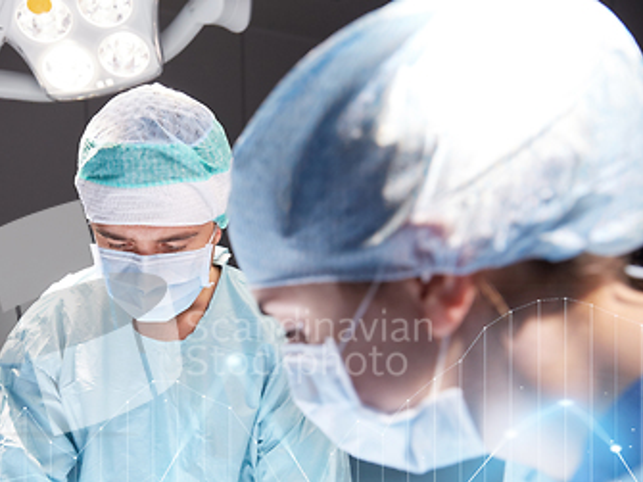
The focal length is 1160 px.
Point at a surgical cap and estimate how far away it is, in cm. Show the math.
Pixel: (154, 162)
Edge pixels: (79, 156), (229, 168)
Apparent size = sqrt((229 - 79)**2 + (168 - 156)**2) = 150 px
True size ~ 19.3 cm
Distance = focal length * true size / apparent size = 1160 * 19.3 / 150 = 149.3 cm
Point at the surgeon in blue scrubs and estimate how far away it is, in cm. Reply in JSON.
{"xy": [154, 415], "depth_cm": 155.9}
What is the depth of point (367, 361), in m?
1.413
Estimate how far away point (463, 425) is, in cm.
145.2
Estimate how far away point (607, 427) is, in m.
1.415
